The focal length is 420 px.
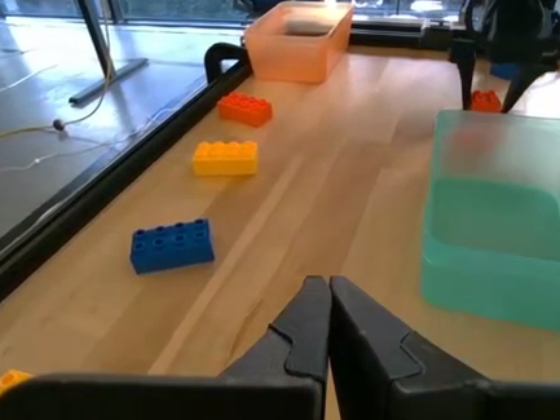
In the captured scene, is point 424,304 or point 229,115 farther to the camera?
point 229,115

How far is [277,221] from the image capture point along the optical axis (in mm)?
380

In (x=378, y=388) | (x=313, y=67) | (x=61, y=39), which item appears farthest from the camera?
(x=61, y=39)

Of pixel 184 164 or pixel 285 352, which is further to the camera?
pixel 184 164

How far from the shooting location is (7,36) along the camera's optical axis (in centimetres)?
442.3

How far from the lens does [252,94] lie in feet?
1.975

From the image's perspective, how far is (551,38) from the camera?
0.428 m

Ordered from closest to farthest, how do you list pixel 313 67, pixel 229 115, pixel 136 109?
pixel 229 115
pixel 313 67
pixel 136 109

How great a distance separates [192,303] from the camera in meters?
0.311

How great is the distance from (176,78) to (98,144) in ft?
3.246

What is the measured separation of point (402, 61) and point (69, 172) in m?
2.184

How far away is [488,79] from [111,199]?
1.730 ft

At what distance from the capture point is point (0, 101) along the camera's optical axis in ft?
10.448

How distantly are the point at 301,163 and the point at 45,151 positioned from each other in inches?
101.52

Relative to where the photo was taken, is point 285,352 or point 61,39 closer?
point 285,352

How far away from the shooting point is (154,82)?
328.1cm

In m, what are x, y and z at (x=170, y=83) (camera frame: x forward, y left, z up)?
(3.240, 0.838, 0.966)

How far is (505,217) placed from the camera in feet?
1.184

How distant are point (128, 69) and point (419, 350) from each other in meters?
3.844

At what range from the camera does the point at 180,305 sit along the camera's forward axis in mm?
311

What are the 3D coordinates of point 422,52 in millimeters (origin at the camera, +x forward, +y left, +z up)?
(695, -236, 262)

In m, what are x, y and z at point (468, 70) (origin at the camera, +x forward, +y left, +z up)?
(0.479, -0.217, 0.161)

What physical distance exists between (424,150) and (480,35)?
0.143 meters
